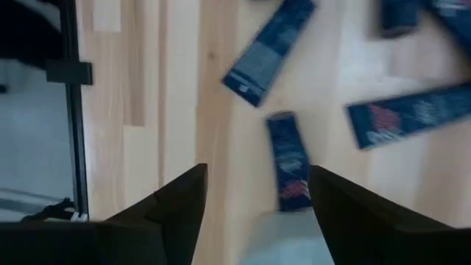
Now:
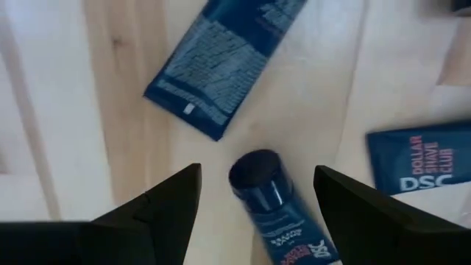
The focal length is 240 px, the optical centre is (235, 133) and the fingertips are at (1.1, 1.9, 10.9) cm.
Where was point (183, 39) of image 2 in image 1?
[245, 51]
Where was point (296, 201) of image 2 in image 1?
[299, 140]
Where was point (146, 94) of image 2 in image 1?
[222, 81]
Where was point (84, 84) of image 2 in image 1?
[192, 76]
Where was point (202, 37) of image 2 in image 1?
[254, 50]
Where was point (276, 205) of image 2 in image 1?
[286, 137]
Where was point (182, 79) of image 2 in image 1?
[242, 72]
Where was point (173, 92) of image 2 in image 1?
[237, 79]
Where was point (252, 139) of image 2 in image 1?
[277, 107]
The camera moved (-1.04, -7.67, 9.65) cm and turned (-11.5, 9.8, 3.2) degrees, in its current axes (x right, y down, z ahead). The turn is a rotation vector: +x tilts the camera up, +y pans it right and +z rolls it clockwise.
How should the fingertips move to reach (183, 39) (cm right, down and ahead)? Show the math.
Match in image 1: (245, 51)
Lens distortion: small
With the camera's turn undone = (245, 51) rotated by (11.5, -9.8, -3.2) degrees = (196, -8)
Shift in y = -8 - 39 = -47 px
Pixels from centre = -8 - 133 = -141 px
Depth = (focal length · move down - pixels from centre · move ahead) / shift = (240 · (-7.67) - (-141) · 9.65) / (-47) = (-1840.8 - (-1360.65)) / (-47) = -480.15 / (-47) = 10.2 cm
Right of the camera = (x - centre x) · depth / focal length = (183 - 235) · 10.2 / 240 = -2.2 cm
Down from the camera = (y - centre y) · depth / focal length = (39 - 133) · 10.2 / 240 = -4.0 cm
From the fingertips = (right, down, depth) - fingertips = (-2.2, -4.0, 10.2) - (1.1, 1.9, 10.9) = (-3.3, -5.9, -0.7) cm
If I closed now, would that point be between the fingertips? no
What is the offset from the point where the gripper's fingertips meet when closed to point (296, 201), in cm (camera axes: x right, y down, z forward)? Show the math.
Match in image 1: (299, 140)
Lens distortion: small
With the camera's turn undone = (299, 140) rotated by (11.5, -9.8, -3.2) degrees = (256, 89)
Shift in y = 89 - 201 = -112 px
Pixels from centre = 89 - 133 = -44 px
Depth = (focal length · move down - pixels from centre · move ahead) / shift = (240 · (-7.67) - (-44) · 9.65) / (-112) = (-1840.8 - (-424.6)) / (-112) = -1416.2 / (-112) = 12.6 cm
Right of the camera = (x - centre x) · depth / focal length = (296 - 235) · 12.6 / 240 = 3.2 cm
Down from the camera = (y - centre y) · depth / focal length = (201 - 133) · 12.6 / 240 = 3.6 cm
From the fingertips = (right, down, depth) - fingertips = (3.2, 3.6, 12.6) - (1.1, 1.9, 10.9) = (2.1, 1.7, 1.7) cm
If I closed now, would that point be between the fingertips? no
